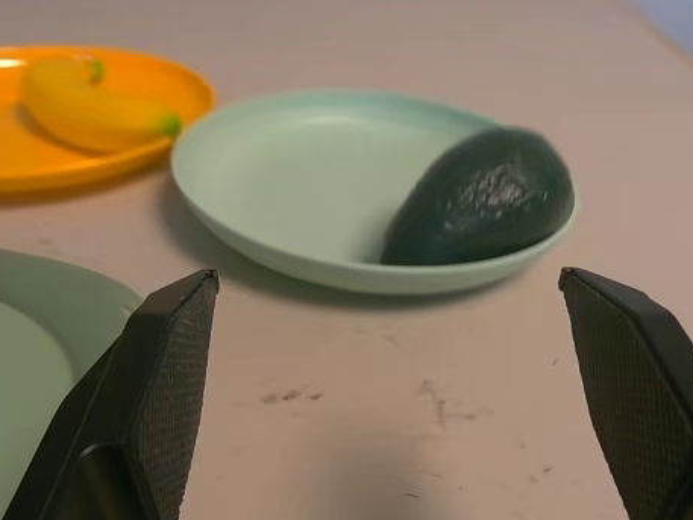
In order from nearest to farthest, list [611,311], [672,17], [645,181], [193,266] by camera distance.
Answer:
[611,311] < [193,266] < [645,181] < [672,17]

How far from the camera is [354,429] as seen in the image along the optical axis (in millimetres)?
187

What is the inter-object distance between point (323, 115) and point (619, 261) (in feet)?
0.614

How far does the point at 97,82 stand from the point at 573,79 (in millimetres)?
351

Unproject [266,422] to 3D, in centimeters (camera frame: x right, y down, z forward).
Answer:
(-2.5, 5.1, 18.7)

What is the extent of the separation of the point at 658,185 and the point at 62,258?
1.003 feet

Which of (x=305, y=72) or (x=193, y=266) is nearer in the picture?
(x=193, y=266)

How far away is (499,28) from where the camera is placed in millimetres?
576

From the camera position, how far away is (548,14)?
2.109 ft

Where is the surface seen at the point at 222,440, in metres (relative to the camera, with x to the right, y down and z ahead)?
(-0.038, 0.055, 0.180)

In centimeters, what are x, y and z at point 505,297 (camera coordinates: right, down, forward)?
(6.5, 1.5, 24.6)

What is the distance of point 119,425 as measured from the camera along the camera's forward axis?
80 millimetres

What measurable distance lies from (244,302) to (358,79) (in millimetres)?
262

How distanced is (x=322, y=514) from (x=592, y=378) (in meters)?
0.087

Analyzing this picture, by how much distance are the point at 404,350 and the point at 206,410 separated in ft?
0.237

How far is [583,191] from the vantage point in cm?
32.1

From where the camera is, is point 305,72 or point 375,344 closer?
point 375,344

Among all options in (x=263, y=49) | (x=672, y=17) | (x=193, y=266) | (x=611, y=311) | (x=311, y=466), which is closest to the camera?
(x=611, y=311)

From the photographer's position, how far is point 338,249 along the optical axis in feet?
0.848

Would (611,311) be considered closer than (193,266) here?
Yes

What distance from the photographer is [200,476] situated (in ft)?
0.559

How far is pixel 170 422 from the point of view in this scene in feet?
0.309

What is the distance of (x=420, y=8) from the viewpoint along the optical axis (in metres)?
0.615
